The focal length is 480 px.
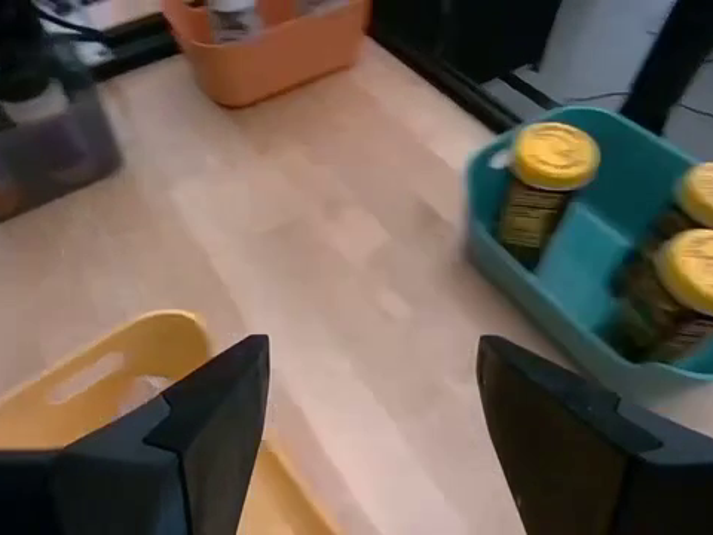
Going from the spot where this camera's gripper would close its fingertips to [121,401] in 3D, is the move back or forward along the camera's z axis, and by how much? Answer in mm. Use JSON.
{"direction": "forward", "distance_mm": 151}

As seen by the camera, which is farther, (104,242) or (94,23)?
(94,23)

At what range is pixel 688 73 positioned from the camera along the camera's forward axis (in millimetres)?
1358

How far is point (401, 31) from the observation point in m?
0.561

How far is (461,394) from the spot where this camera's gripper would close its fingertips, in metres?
0.240

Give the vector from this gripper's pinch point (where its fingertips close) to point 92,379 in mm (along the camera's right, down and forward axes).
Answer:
(-158, 46, 161)

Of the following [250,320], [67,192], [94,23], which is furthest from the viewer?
[94,23]

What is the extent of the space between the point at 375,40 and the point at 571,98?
1631 mm

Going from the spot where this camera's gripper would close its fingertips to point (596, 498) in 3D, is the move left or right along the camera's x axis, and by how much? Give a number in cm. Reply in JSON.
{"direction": "right", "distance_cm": 2.9}

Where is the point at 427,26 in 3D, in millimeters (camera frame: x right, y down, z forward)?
(225, -780, 1570)

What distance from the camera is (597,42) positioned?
7.135ft

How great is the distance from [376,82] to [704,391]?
0.408 metres

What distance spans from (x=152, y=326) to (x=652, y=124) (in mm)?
1655

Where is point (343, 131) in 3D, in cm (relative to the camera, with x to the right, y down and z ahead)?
(-1.4, -13.7, 48.6)

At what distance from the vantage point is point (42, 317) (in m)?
0.359

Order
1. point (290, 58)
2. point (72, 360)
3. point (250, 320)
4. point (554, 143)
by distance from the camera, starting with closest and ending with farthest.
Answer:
point (72, 360) < point (554, 143) < point (250, 320) < point (290, 58)

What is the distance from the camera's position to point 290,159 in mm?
462

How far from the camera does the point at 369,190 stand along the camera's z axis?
0.438 meters

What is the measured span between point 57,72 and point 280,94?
0.216 meters

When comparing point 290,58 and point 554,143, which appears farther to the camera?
point 290,58

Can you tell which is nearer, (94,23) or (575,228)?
(575,228)

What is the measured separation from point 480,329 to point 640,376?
0.345 ft

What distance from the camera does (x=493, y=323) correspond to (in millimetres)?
362

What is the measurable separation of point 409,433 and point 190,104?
0.406m

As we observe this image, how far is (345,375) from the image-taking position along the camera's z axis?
337 millimetres

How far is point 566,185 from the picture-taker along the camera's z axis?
30.2cm

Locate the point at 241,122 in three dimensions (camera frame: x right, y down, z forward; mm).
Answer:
(-120, -150, 493)
